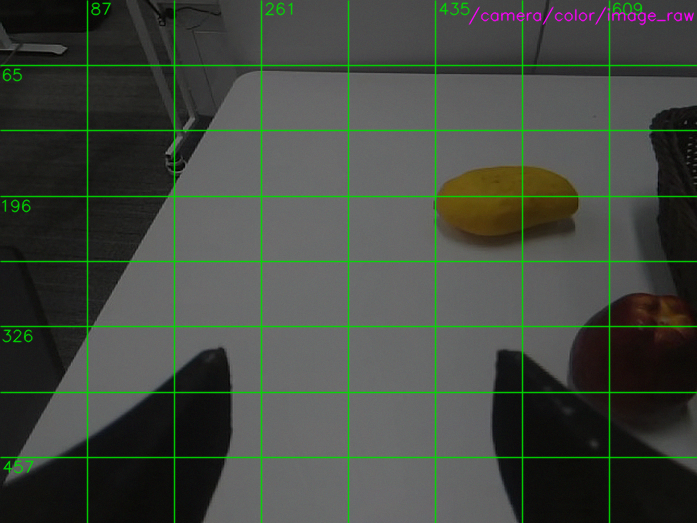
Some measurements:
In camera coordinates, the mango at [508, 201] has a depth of 44.2 cm.
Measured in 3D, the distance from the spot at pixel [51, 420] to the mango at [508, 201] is 38.5 cm.
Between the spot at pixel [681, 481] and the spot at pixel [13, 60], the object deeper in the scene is the spot at pixel [13, 60].
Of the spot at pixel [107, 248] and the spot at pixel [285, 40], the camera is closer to the spot at pixel [285, 40].
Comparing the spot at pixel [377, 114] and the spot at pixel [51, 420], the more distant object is the spot at pixel [377, 114].
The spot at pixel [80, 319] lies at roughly 131.0 cm from the camera.
